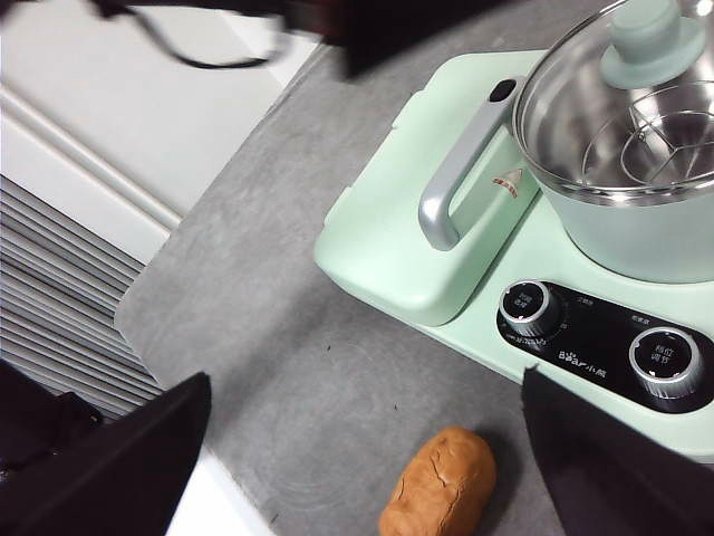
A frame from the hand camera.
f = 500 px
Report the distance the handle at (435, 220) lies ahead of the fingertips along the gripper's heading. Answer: 0.234 m
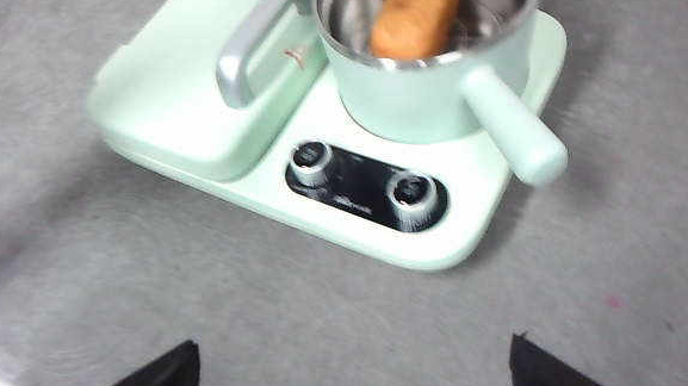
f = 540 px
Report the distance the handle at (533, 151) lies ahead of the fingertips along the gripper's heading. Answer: 0.203 m
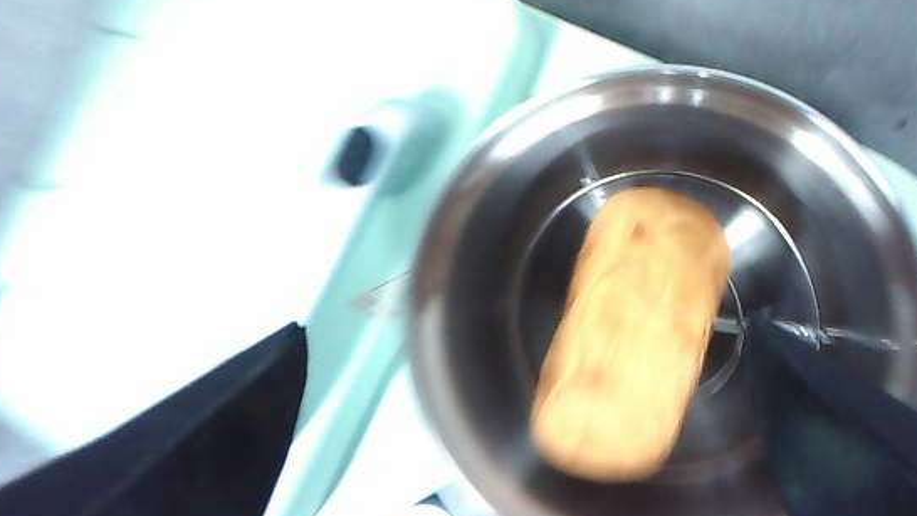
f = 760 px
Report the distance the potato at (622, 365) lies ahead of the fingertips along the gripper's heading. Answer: 0.083 m
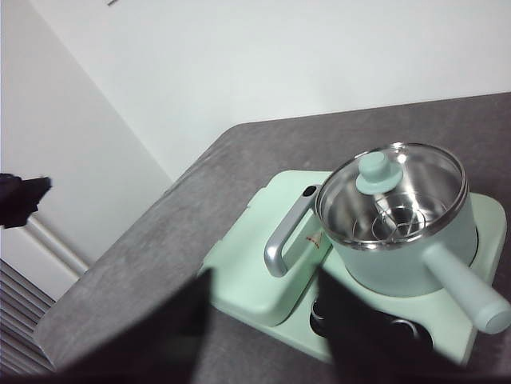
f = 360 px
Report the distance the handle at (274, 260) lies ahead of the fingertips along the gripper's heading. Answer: 0.271 m
